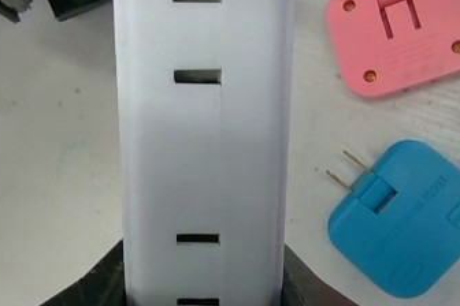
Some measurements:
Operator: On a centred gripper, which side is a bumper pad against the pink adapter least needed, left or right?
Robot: left
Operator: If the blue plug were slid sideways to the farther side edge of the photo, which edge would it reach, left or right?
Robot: left
